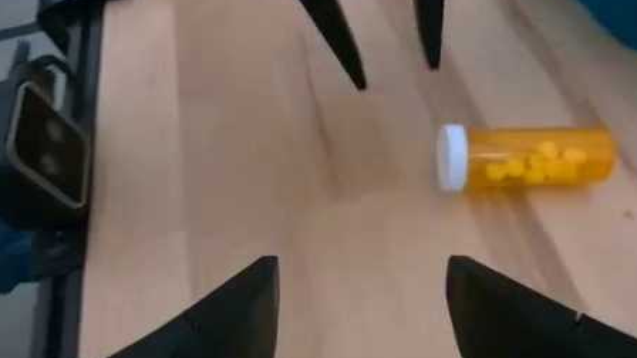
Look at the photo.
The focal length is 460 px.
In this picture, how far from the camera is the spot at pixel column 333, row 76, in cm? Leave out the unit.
23.5
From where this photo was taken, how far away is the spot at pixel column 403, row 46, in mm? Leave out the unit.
241
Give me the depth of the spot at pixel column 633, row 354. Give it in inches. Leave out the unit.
2.4
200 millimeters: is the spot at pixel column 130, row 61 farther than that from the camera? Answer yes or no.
Yes
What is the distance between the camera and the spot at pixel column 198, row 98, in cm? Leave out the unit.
23.8
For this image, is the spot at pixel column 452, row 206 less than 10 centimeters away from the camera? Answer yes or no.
No
